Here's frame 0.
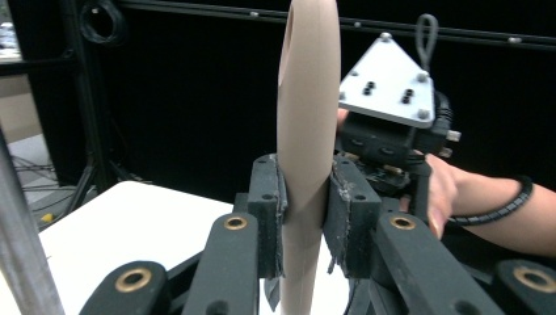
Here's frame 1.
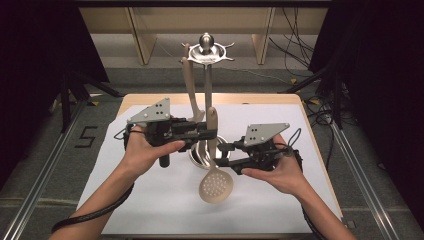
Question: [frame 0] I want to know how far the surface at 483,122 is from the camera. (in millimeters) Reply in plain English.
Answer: 1043mm, roughly.

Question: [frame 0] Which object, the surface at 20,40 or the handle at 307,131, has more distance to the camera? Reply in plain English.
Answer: That would be the surface at 20,40.

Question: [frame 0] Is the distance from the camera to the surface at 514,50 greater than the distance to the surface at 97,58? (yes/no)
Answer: No.

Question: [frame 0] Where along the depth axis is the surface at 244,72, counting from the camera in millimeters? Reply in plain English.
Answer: Maybe 1167mm.

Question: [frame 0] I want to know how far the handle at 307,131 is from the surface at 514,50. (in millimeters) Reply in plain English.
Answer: I get 1204mm.

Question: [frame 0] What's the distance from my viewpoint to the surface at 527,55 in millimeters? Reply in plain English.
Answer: That's 933mm.

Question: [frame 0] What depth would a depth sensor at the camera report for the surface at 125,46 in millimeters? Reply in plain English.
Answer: The camera is 1228mm from the surface at 125,46.

